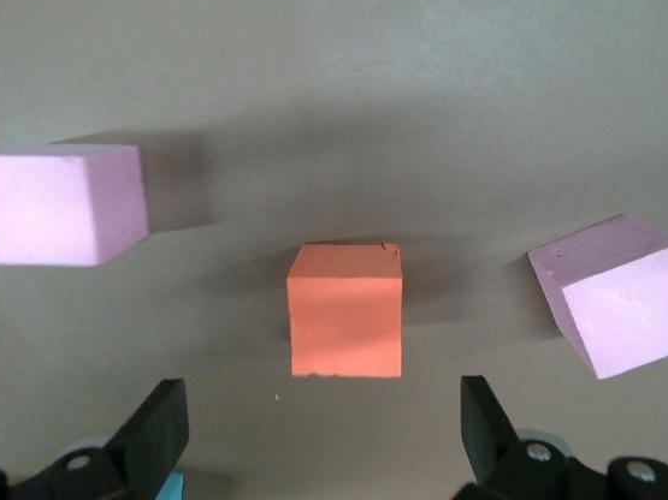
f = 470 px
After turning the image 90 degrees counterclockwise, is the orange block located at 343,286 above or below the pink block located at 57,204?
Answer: above
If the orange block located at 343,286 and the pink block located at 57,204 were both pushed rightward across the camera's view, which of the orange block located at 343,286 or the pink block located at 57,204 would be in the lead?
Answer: the orange block
